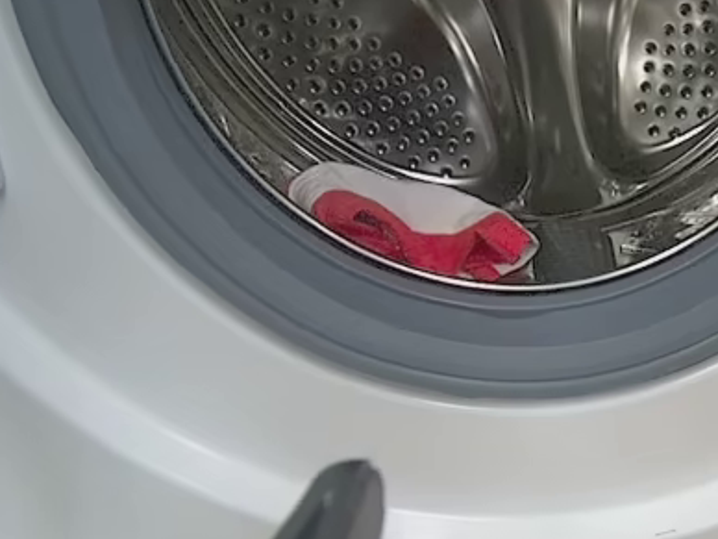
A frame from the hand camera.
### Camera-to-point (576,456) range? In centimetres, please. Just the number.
40.5

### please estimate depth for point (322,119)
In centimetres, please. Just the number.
45.3

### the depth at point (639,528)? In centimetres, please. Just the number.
40.4

